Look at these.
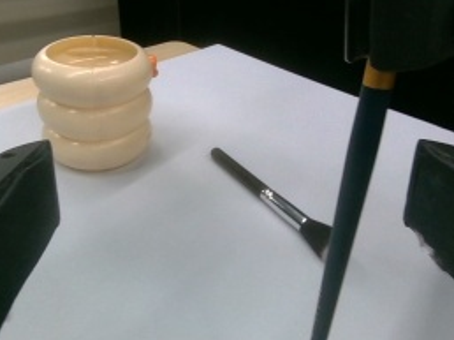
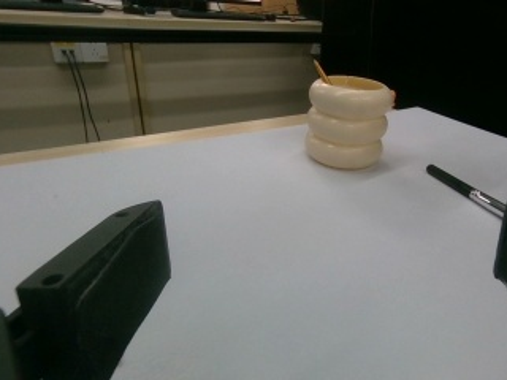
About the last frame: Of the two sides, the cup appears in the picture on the right.
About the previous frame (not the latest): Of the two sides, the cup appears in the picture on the left.
